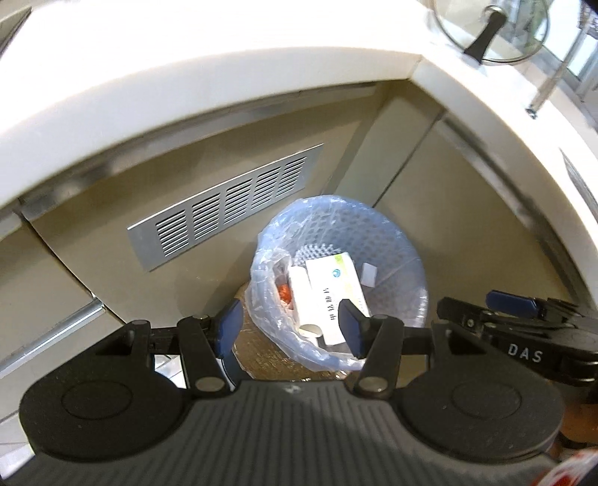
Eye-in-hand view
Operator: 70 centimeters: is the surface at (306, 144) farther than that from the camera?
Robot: Nope.
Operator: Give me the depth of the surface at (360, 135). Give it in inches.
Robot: 14.1 inches.
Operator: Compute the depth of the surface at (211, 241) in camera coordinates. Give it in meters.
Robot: 0.313 meters.
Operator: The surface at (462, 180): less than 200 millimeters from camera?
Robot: Nope.
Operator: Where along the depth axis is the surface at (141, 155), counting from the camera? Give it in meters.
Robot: 0.151 meters.
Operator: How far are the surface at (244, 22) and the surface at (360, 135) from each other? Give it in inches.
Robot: 9.5 inches.
